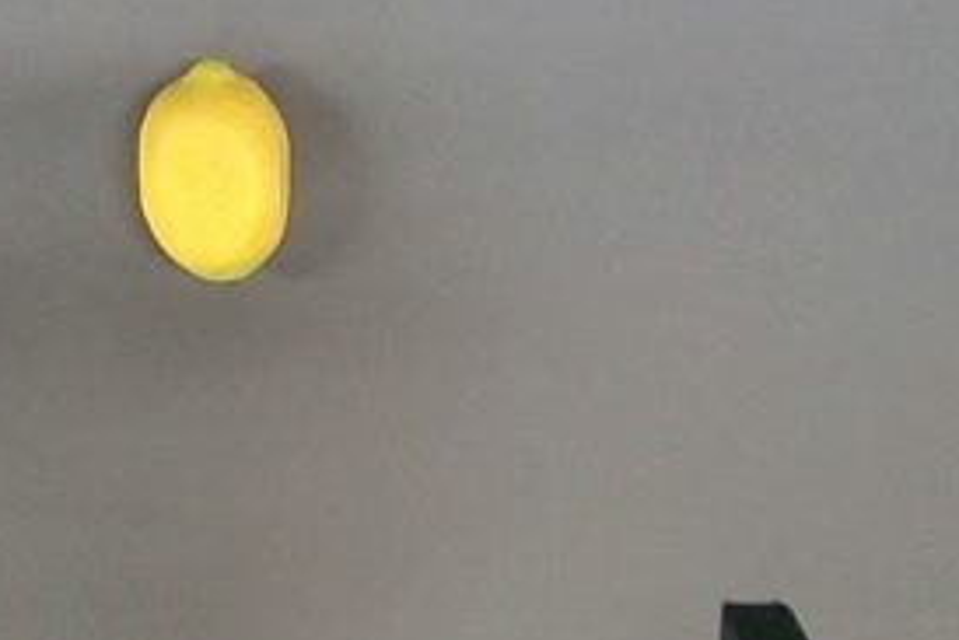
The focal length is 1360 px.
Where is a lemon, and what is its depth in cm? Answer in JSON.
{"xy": [211, 134], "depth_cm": 52.8}
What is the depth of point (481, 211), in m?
0.589
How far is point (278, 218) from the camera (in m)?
0.545
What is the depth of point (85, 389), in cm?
60.8
